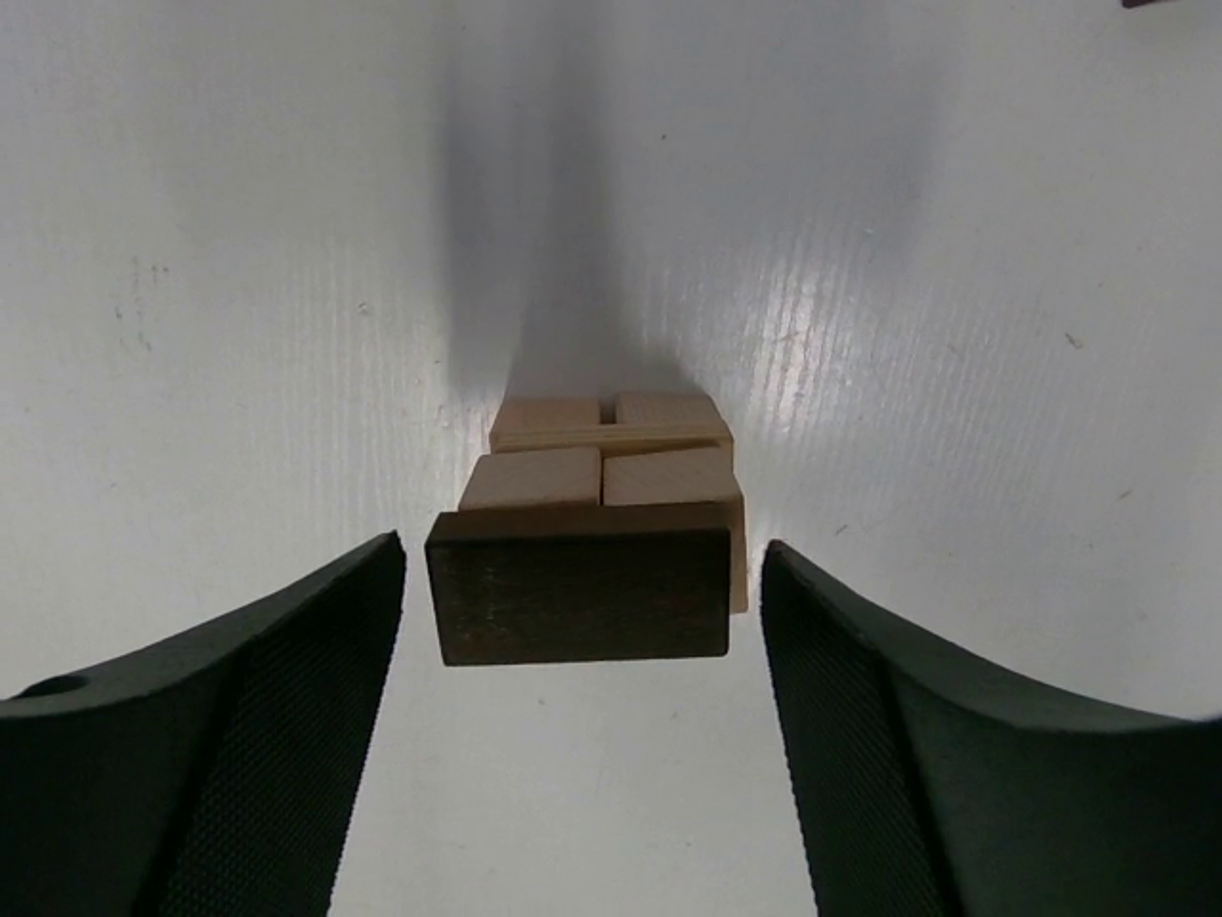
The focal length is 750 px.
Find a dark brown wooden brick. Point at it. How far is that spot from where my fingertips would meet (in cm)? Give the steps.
Where the fingertips would meet: pixel (578, 552), depth ≈ 14.9 cm
Dark brown wooden brick: pixel (558, 583), depth ≈ 15.0 cm
Forward = object depth - fingertip depth = 15.0 - 14.9 = 0.1 cm
Right of the fingertips ≈ -0.4 cm
Down from the fingertips ≈ 0.6 cm
Total distance = √(forward² + right² + down²) = √(0.1² + (-0.4)² + 0.6²) = 0.7 cm
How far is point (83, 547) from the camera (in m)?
0.243
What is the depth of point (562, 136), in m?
0.199
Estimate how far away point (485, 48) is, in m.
0.190
